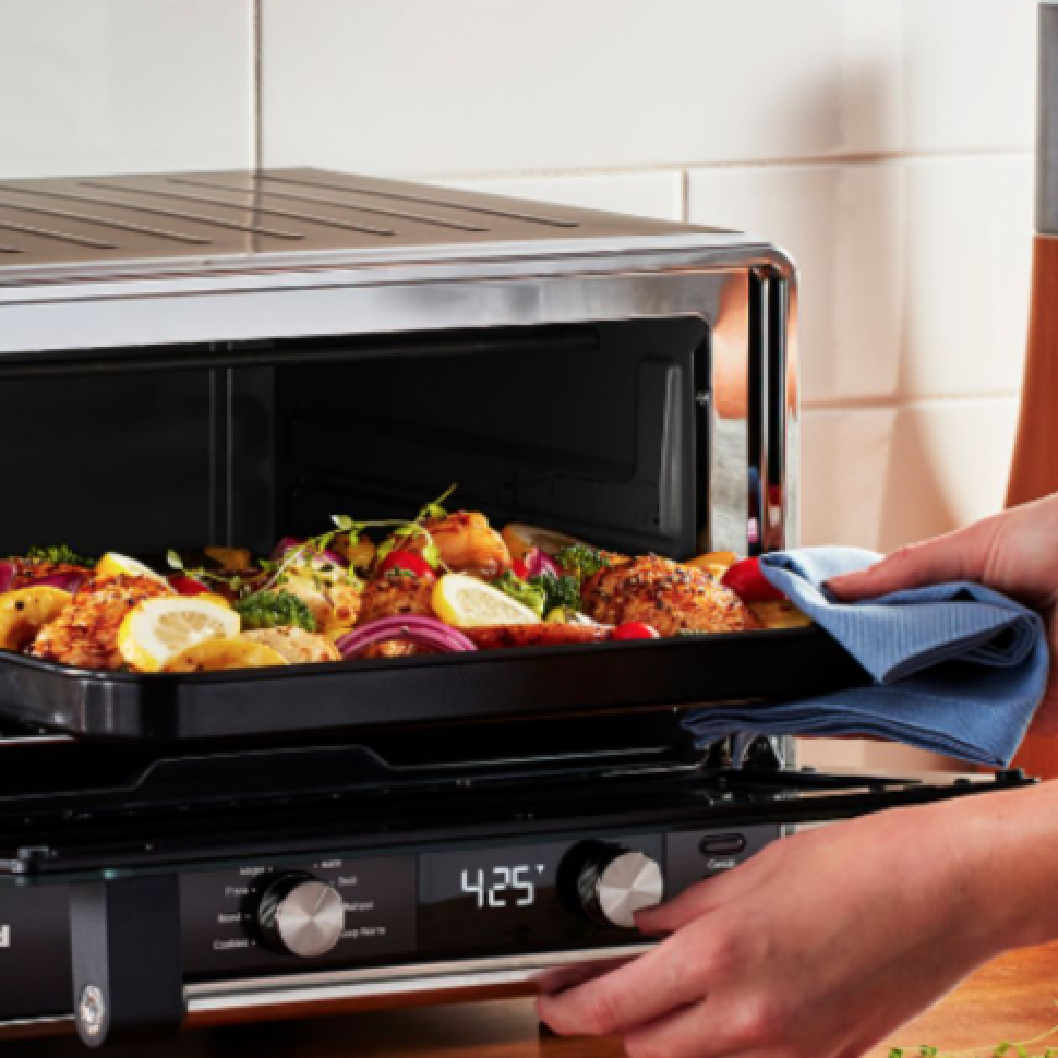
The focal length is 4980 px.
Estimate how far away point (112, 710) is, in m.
1.447
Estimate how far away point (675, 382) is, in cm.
167.6
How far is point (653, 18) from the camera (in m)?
2.002
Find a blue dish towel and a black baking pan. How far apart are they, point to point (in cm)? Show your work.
Blue dish towel: pixel (912, 662), depth ≈ 153.3 cm
Black baking pan: pixel (323, 686), depth ≈ 148.5 cm
Gap in the image plane ≈ 18.3 cm
Depth gap = 153.3 - 148.5 = 4.8 cm
Distance = √(gap in the image plane² + depth gap²) = √(18.3² + 4.8²) = 18.9 cm
